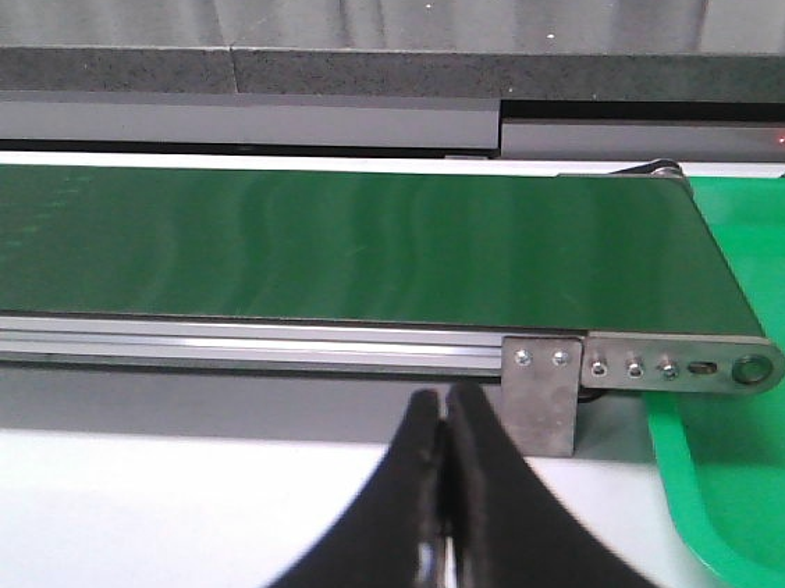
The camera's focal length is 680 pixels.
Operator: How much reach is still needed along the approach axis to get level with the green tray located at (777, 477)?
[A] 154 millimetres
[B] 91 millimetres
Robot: A
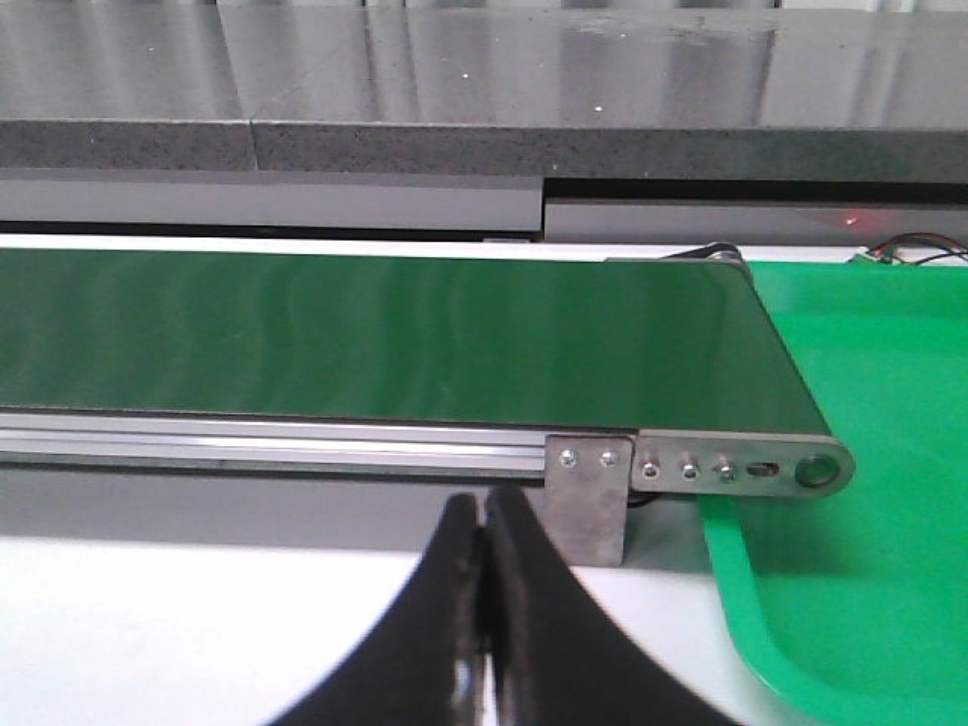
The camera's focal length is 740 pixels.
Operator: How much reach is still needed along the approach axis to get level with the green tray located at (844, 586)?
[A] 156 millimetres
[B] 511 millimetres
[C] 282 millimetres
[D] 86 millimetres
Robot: A
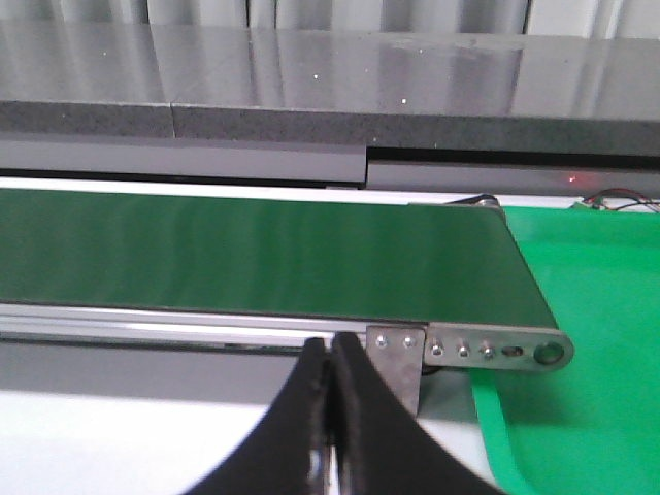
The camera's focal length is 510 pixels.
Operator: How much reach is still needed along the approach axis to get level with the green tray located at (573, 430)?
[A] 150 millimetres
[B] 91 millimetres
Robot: A
